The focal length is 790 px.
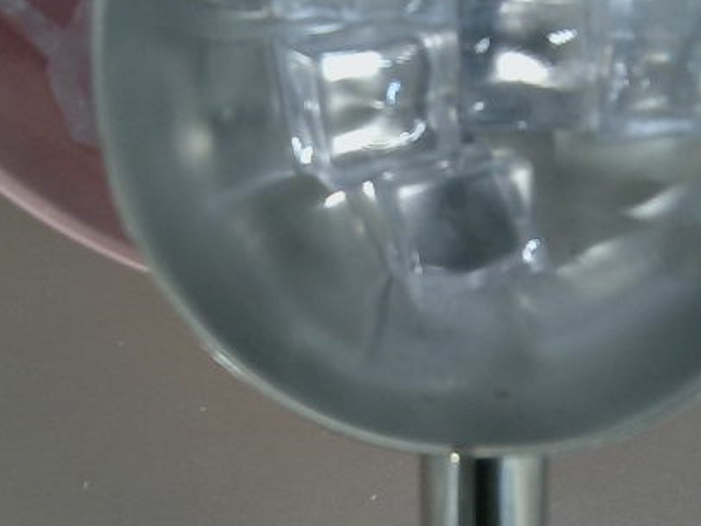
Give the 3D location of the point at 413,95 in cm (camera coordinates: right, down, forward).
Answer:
(0.9, -2.3, 10.9)

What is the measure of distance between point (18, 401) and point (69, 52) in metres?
0.12

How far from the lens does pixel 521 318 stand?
101 mm

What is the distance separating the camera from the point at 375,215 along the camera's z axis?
107 mm

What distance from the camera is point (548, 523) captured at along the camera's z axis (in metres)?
0.23

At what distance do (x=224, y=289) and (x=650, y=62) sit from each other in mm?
65

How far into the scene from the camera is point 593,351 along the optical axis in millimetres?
98

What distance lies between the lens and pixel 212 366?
23.0 centimetres

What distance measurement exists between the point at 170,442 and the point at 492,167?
0.507 ft

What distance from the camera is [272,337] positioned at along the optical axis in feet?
0.33

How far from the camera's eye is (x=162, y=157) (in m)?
0.10

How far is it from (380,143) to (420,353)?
0.096 feet

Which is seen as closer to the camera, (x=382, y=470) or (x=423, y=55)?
(x=423, y=55)

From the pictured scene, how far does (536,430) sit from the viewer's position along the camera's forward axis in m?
0.10

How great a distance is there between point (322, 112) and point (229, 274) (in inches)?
0.99

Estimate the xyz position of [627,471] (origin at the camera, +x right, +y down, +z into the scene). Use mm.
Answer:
(83, 62, 229)

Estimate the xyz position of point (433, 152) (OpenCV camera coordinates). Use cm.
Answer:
(1.1, -1.5, 10.9)

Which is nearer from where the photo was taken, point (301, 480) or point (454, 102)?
point (454, 102)

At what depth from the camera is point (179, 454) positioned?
230 millimetres

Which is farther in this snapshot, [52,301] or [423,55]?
[52,301]

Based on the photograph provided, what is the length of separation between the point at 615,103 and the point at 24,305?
17.9 cm
